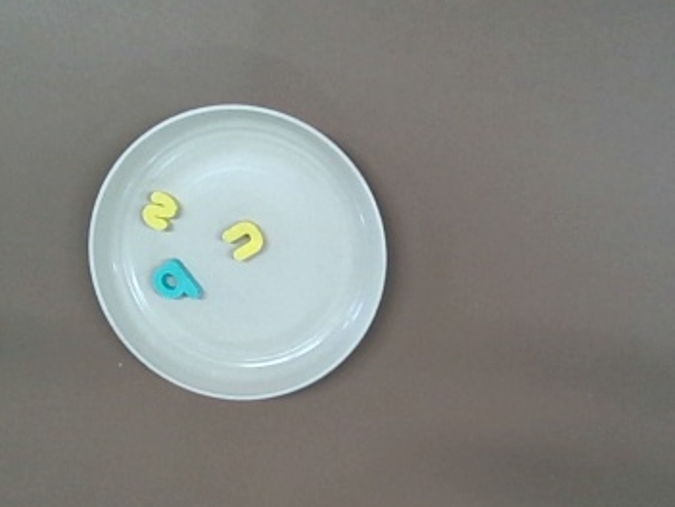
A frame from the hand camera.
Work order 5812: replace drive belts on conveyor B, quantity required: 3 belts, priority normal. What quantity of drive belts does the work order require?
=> 3 belts
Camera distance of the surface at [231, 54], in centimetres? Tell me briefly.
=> About 50cm from the camera.
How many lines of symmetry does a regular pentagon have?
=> Five lines
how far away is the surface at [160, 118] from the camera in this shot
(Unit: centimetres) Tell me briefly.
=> The depth is 51cm.
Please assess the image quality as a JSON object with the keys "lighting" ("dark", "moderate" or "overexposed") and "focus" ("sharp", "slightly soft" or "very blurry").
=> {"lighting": "moderate", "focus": "slightly soft"}
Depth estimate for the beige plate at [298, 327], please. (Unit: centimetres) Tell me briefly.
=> The depth is 53cm.
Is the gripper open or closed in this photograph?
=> Cannot tell; no gripper visible
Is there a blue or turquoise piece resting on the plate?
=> Yes, a turquoise piece is resting on the plate.
